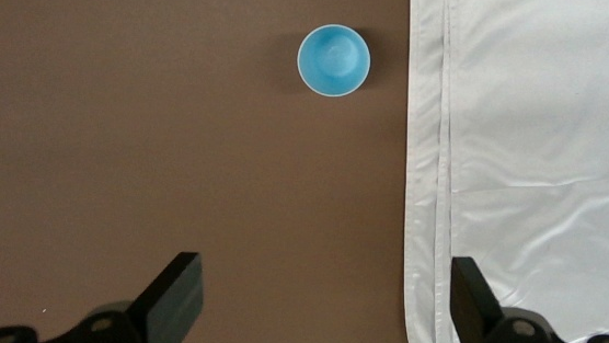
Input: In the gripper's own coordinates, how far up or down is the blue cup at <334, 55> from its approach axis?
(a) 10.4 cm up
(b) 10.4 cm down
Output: a
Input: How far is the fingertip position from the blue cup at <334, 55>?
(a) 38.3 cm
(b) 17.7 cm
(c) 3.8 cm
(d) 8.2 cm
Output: a
